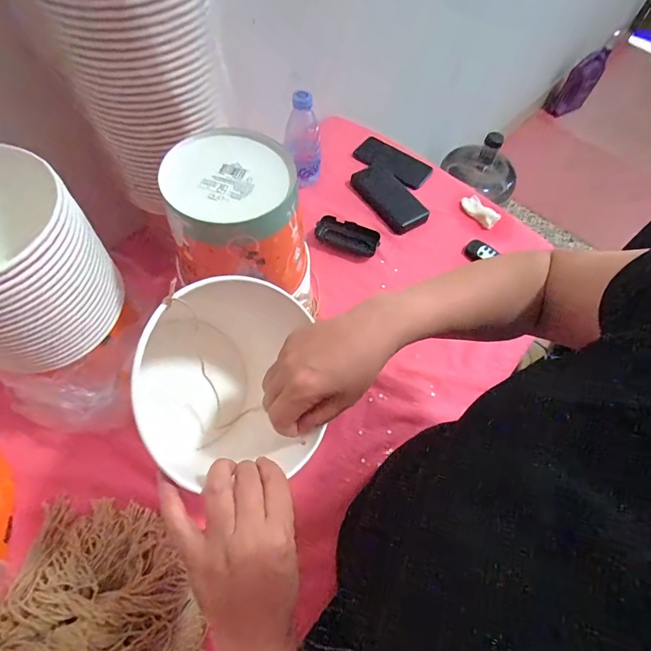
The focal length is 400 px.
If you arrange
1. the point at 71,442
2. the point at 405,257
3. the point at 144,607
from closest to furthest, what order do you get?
the point at 144,607
the point at 71,442
the point at 405,257

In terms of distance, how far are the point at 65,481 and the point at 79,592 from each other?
0.467 feet

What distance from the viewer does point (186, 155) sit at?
1.296ft

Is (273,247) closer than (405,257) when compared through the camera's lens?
Yes

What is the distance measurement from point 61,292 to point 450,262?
584 millimetres

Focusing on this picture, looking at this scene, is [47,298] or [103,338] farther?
[103,338]

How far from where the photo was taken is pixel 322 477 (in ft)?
1.662

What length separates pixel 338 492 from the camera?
49.8 cm

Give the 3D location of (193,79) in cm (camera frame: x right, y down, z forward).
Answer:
(-13.7, -25.5, 40.9)

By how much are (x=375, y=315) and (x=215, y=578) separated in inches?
8.45

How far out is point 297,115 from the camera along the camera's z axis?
25.00 inches

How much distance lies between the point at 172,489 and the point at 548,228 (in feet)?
6.140

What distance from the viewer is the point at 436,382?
0.576m

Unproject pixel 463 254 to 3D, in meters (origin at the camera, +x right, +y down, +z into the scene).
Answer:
(0.237, -0.122, 0.677)

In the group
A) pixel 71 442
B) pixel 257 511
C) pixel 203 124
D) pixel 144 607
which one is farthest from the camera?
pixel 71 442

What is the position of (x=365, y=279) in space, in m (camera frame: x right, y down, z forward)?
(0.066, -0.077, 0.658)

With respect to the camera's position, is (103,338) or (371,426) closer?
(103,338)

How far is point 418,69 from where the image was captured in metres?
0.951

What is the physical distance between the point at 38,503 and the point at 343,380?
0.429 metres

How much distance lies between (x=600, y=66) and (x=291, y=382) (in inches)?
98.88

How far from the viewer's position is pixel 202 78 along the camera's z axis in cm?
41.6

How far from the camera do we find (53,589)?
0.387 m

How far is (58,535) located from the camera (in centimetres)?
44.7
